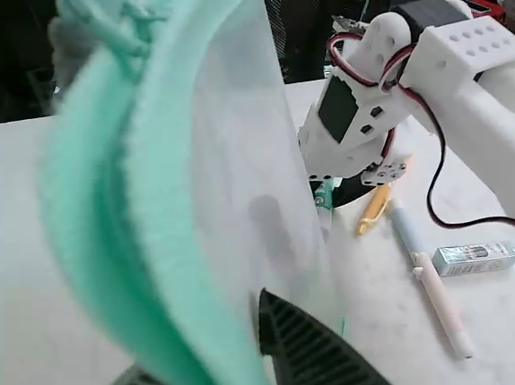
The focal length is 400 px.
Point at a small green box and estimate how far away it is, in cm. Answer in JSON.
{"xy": [475, 259], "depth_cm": 29.6}
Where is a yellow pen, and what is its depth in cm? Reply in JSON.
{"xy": [373, 207], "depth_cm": 34.0}
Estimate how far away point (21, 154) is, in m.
0.380
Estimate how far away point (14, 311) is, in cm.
26.9
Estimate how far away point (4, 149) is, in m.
0.383
